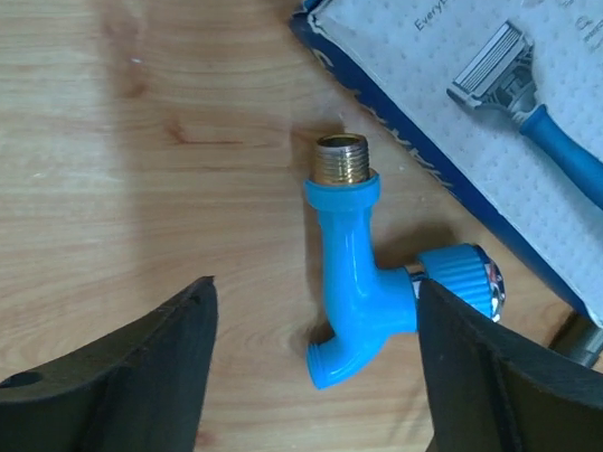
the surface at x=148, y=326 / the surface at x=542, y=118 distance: 5.8 in
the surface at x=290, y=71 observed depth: 6.8 in
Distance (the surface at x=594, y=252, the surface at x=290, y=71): 5.7 in
